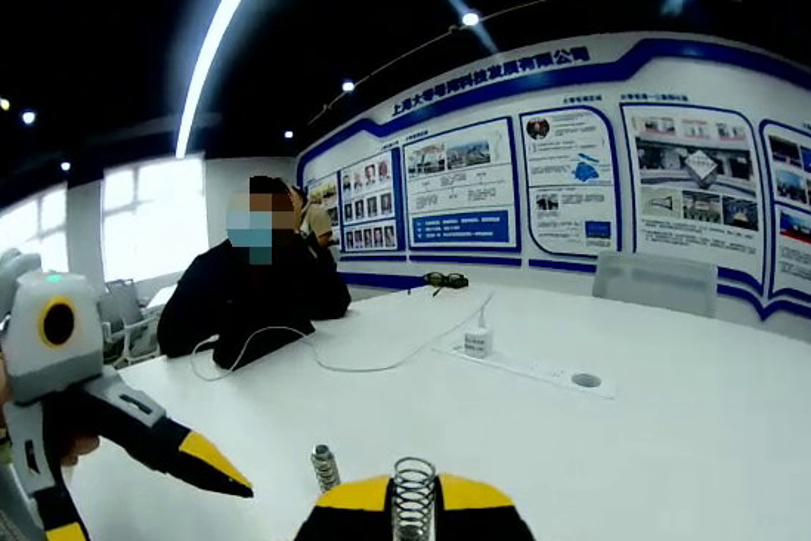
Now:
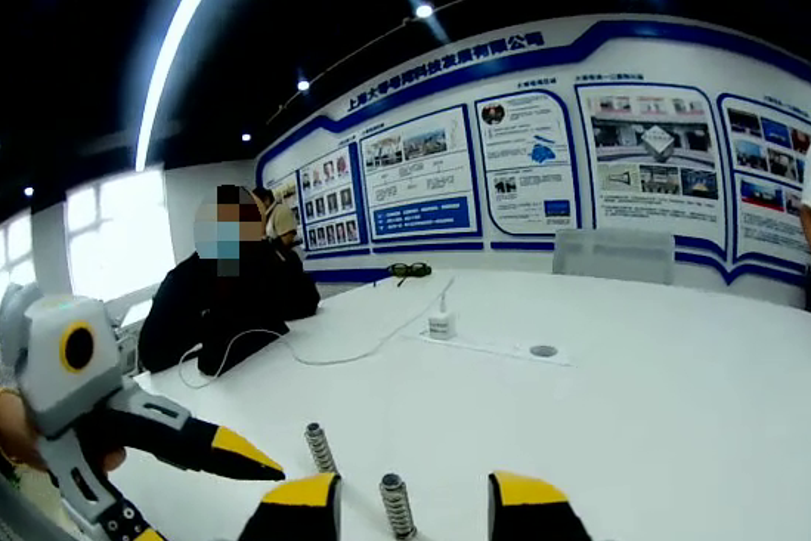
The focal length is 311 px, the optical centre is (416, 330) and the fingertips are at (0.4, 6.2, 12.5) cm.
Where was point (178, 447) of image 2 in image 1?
[146, 444]
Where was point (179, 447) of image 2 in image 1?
[148, 445]
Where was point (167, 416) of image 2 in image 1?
[141, 411]
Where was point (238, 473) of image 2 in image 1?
[204, 482]
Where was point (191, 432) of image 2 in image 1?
[161, 432]
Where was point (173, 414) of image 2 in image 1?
[147, 410]
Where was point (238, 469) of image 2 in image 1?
[204, 478]
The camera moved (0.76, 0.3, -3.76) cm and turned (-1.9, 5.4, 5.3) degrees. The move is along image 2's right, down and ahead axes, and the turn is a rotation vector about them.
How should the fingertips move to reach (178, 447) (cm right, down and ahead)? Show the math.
In image 1: (146, 444)
Lens distortion: too large to triangulate
Depth ≈ 13.2 cm
Right of the camera ≈ -13.8 cm
Down from the camera ≈ 6.8 cm
Offset = (right, down, depth) - fingertips = (-13.8, 6.8, 13.2) - (0.4, 6.2, 12.5) = (-14.2, 0.6, 0.7) cm
Between the fingers? no
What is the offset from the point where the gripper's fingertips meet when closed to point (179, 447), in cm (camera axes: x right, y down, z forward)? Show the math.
In image 1: (148, 445)
Lens distortion: too large to triangulate
Depth ≈ 13.2 cm
Right of the camera ≈ -13.7 cm
Down from the camera ≈ 6.8 cm
Offset = (right, down, depth) - fingertips = (-13.7, 6.8, 13.2) - (0.4, 6.2, 12.5) = (-14.1, 0.6, 0.7) cm
Between the fingers? no
